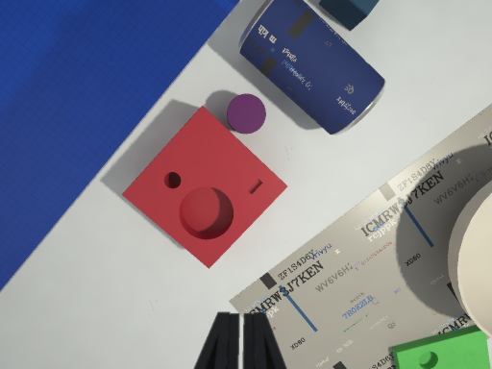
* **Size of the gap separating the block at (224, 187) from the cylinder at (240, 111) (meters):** 0.004 m
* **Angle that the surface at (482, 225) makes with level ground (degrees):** 1 degree
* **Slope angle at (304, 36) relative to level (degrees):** 5 degrees
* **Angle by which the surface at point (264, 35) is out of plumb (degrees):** 60 degrees
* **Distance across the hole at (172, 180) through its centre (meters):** 0.015 m
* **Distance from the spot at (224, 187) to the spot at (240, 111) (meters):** 0.071 m
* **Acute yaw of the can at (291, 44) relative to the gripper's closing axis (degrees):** 39 degrees
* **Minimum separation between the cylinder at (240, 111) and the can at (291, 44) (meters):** 0.019 m
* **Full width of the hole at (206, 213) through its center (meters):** 0.050 m
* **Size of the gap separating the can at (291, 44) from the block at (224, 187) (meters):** 0.057 m
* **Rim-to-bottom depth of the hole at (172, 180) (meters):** 0.023 m
